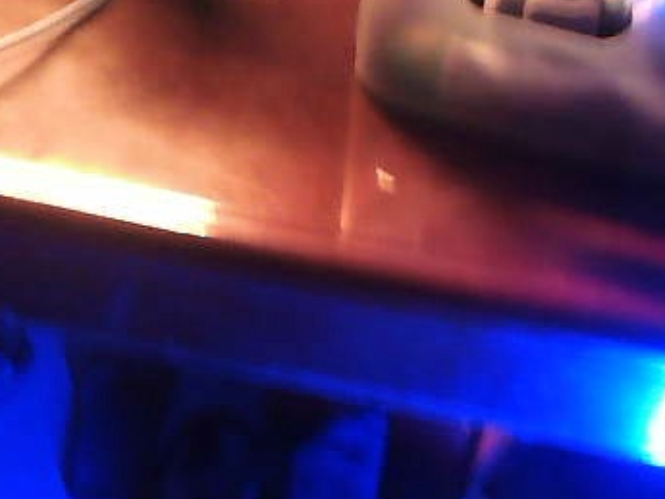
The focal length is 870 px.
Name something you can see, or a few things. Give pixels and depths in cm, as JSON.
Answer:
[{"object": "box", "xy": [575, 95], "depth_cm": 31.7}]

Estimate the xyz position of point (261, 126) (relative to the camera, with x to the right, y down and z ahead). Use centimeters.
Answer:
(-2.7, -4.7, 33.7)

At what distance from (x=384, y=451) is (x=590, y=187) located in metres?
0.56

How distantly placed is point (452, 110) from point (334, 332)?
105mm

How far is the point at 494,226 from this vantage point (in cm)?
30.0

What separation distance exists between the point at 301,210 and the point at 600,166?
0.382 ft

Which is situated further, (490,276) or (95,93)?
(95,93)

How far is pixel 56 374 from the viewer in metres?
1.23

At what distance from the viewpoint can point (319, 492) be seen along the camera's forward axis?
73.5 centimetres

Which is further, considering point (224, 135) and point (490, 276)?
point (224, 135)

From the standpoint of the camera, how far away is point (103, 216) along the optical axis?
11.50 inches

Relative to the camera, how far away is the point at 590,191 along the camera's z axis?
12.51 inches

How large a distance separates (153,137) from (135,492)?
2.808ft

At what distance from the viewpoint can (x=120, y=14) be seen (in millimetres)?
397

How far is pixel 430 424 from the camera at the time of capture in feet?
2.80

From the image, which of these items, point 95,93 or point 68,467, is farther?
point 68,467

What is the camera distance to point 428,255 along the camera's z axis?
0.29 meters

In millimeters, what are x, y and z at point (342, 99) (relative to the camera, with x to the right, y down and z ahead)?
(4, -60, 355)
